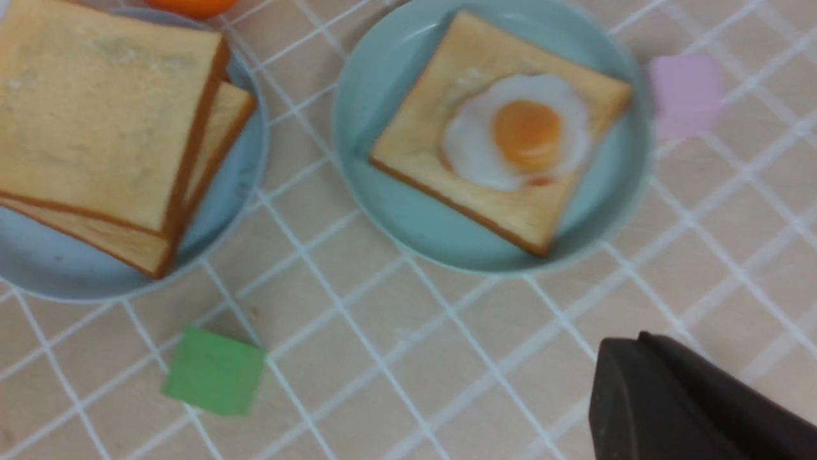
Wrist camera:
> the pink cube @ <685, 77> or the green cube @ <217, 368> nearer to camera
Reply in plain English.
the green cube
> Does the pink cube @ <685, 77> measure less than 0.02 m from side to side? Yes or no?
no
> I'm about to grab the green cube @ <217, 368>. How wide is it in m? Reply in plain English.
Around 0.045 m across.
